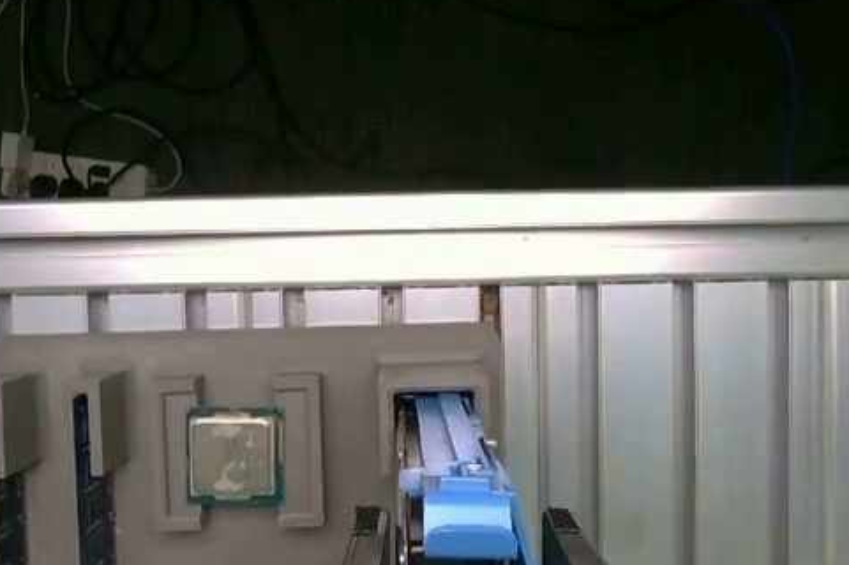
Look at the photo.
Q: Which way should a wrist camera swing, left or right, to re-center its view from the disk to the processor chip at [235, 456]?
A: left
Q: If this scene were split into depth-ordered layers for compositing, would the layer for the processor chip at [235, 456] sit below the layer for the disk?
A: yes
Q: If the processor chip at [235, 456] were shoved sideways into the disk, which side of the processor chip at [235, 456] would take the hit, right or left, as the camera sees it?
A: right
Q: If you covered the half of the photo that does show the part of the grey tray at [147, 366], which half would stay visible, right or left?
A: right
